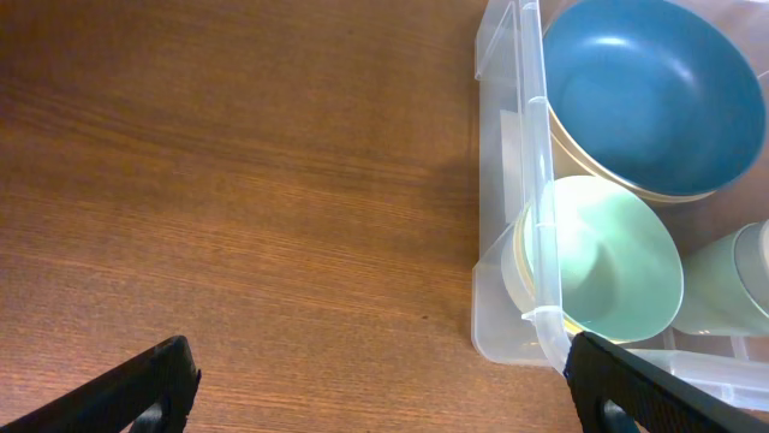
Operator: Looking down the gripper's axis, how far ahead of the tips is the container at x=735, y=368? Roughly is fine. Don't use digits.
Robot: eight centimetres
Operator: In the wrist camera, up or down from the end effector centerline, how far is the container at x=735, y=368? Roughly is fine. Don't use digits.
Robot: down: nine centimetres
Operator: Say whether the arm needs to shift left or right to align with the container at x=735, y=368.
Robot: right
